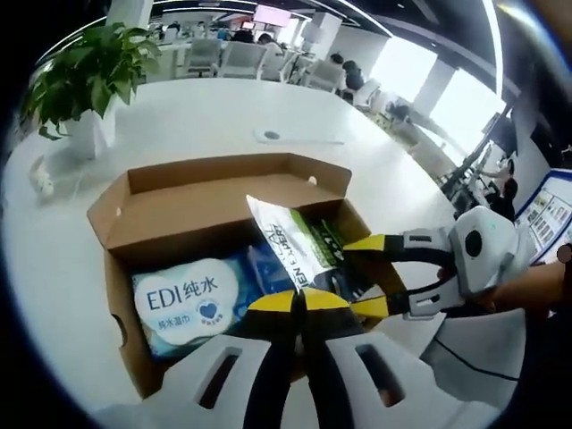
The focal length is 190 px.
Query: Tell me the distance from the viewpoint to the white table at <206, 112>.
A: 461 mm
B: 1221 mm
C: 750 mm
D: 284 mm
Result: A: 461 mm
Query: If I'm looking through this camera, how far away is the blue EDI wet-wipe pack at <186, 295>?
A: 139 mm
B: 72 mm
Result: A: 139 mm
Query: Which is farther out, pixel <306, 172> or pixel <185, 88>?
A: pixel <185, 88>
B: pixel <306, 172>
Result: A: pixel <185, 88>
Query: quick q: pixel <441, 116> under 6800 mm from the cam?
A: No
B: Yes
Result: B: Yes
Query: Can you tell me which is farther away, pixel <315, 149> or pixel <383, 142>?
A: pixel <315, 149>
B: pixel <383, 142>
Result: B: pixel <383, 142>
